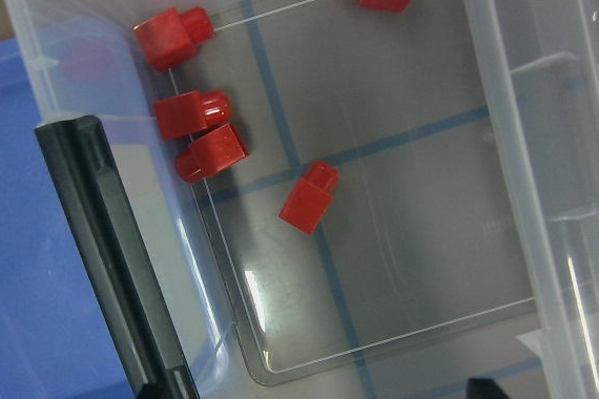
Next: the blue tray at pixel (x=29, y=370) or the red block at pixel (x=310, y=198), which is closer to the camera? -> red block
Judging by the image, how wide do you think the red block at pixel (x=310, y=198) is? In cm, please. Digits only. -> 3.0
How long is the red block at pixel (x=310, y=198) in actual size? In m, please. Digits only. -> 0.056
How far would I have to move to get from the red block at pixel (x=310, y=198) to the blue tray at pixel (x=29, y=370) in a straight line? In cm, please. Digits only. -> 30.9
